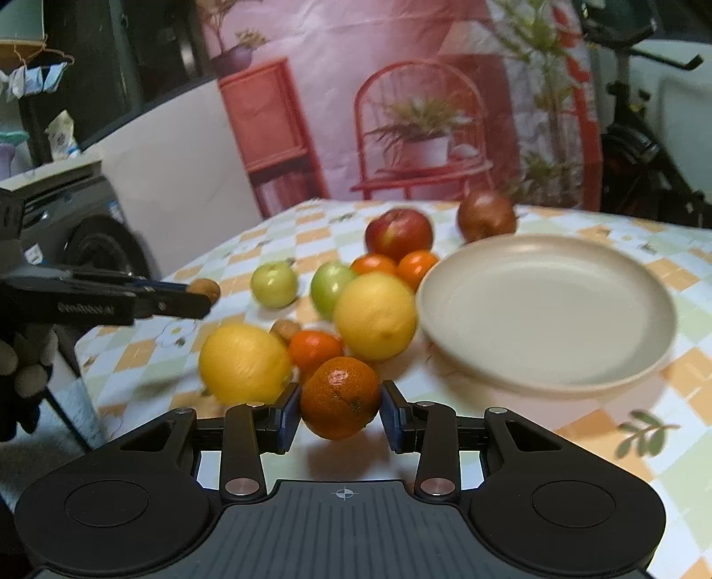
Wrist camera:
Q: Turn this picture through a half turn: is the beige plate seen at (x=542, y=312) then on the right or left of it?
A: left
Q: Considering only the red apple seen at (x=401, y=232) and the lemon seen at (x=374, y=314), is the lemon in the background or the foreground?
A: the foreground
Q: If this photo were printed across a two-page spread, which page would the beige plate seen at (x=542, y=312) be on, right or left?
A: right
